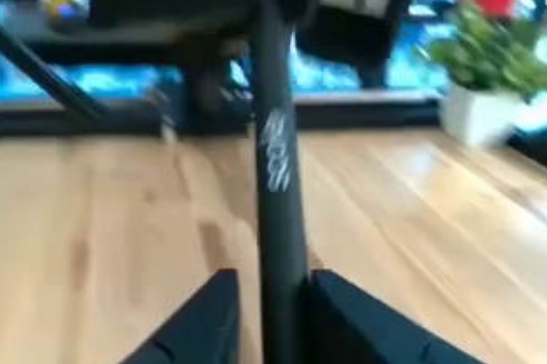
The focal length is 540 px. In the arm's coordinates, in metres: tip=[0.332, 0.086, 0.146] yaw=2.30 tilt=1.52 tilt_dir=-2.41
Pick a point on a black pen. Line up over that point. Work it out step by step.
Black pen: at (277, 197)
Going straight down, the gripper lands at: (278, 292)
Gap right in the image: about -0.001 m
Gap up in the image: about 0.010 m
Image right, in the arm's axes = (cos(yaw), sin(yaw)) = (cos(2.30), sin(2.30)) = (-0.666, 0.746)
Image up, in the arm's axes = (-sin(yaw), cos(yaw)) = (-0.746, -0.666)
Move = gap right * image right + gap up * image up = -0.001 * (-0.666, 0.746) + 0.010 * (-0.746, -0.666) = (-0.007, -0.007) m
Goal = tip + move = (0.332, 0.086) + (-0.007, -0.007) = (0.325, 0.079) m
Length of the move = sqrt((-0.007)^2 + (-0.007)^2) = 0.010 m
Already lined up (within 0.02 m)? 0.010 < 0.02, so yes
